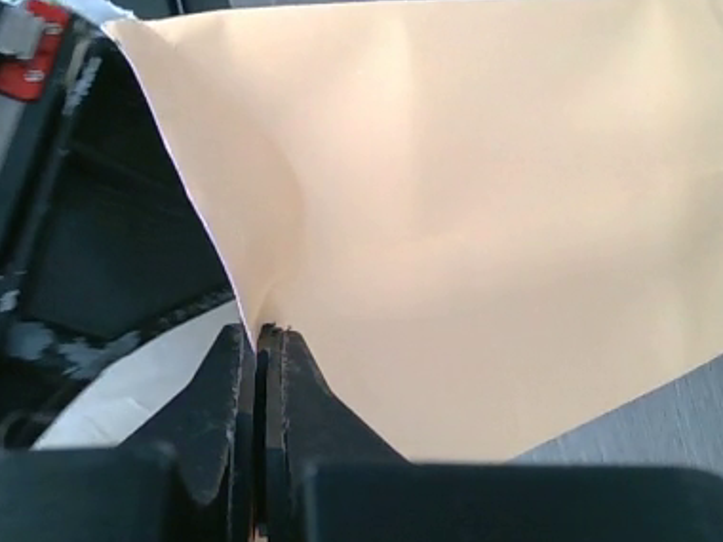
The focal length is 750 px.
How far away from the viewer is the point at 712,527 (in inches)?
1.36

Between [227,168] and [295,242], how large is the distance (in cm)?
2.6

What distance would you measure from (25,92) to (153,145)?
33mm

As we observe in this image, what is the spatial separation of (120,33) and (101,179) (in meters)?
0.030

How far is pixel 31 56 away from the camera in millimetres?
129

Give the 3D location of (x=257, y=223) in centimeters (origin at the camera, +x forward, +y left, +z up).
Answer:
(16.1, 2.3, 1.0)

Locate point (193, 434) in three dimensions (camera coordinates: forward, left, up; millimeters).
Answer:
(88, 20, -20)

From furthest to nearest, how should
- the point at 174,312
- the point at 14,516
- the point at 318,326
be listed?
1. the point at 318,326
2. the point at 174,312
3. the point at 14,516

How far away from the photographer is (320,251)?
18.5 cm

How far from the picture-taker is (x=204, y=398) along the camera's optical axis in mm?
101

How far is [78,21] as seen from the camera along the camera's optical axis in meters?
0.138

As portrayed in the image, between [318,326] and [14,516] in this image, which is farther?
[318,326]

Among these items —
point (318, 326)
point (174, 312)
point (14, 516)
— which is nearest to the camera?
point (14, 516)

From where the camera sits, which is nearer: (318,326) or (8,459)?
(8,459)

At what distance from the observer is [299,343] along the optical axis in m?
0.132

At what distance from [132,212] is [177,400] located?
6.6 cm

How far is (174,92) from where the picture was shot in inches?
6.01

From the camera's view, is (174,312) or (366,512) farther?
(174,312)

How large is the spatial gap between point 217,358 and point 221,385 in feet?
0.045

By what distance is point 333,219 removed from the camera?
0.189 m

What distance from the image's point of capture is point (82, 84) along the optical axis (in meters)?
0.140

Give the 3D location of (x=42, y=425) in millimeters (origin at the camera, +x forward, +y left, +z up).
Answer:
(131, 58, -28)
